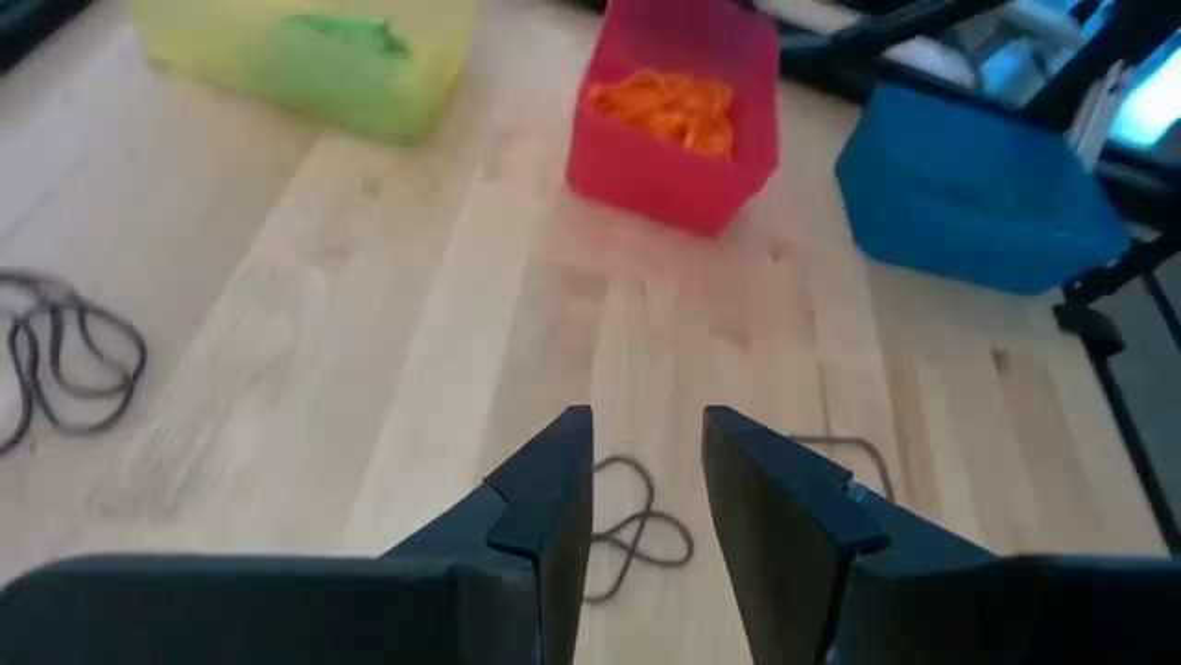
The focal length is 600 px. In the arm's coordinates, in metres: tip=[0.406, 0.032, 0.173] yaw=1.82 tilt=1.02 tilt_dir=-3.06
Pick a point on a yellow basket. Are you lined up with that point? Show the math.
Yellow basket: at (355, 61)
Spot straight below the gripper: (507, 632)
Error right in the picture ~ -0.120 m
Error up in the picture ~ 0.269 m
Picture right, in the arm's axes = (cos(yaw), sin(yaw)) = (cos(1.82), sin(1.82)) = (-0.247, 0.969)
Picture up, in the arm's axes = (-sin(yaw), cos(yaw)) = (-0.969, -0.247)
Move = error right * picture right + error up * picture up = -0.120 * (-0.247, 0.969) + 0.269 * (-0.969, -0.247) = (-0.231, -0.183) m
Target = tip + move = (0.406, 0.032) + (-0.231, -0.183) = (0.175, -0.151) m
Distance to move = sqrt((-0.231)**2 + (-0.183)**2) = 0.295 m
Lined up (within 0.02 m)? 0.295 >= 0.02, so no
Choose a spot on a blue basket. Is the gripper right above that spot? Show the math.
Blue basket: at (936, 220)
Spot straight below the gripper: (507, 632)
Error right in the picture ~ 0.254 m
Error up in the picture ~ 0.252 m
Picture right, in the arm's axes = (cos(yaw), sin(yaw)) = (cos(1.82), sin(1.82)) = (-0.247, 0.969)
Picture up, in the arm's axes = (-sin(yaw), cos(yaw)) = (-0.969, -0.247)
Move = error right * picture right + error up * picture up = 0.254 * (-0.247, 0.969) + 0.252 * (-0.969, -0.247) = (-0.307, 0.184) m
Target = tip + move = (0.406, 0.032) + (-0.307, 0.184) = (0.099, 0.216) m
Distance to move = sqrt((-0.307)**2 + 0.184**2) = 0.358 m
Lined up (within 0.02 m)? 0.358 >= 0.02, so no
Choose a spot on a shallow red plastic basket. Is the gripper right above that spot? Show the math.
Shallow red plastic basket: at (703, 37)
Spot straight below the gripper: (507, 632)
Error right in the picture ~ 0.105 m
Error up in the picture ~ 0.417 m
Picture right, in the arm's axes = (cos(yaw), sin(yaw)) = (cos(1.82), sin(1.82)) = (-0.247, 0.969)
Picture up, in the arm's axes = (-sin(yaw), cos(yaw)) = (-0.969, -0.247)
Move = error right * picture right + error up * picture up = 0.105 * (-0.247, 0.969) + 0.417 * (-0.969, -0.247) = (-0.430, -0.001) m
Target = tip + move = (0.406, 0.032) + (-0.430, -0.001) = (-0.024, 0.031) m
Distance to move = sqrt((-0.430)**2 + (-0.001)**2) = 0.430 m
Lined up (within 0.02 m)? 0.430 >= 0.02, so no
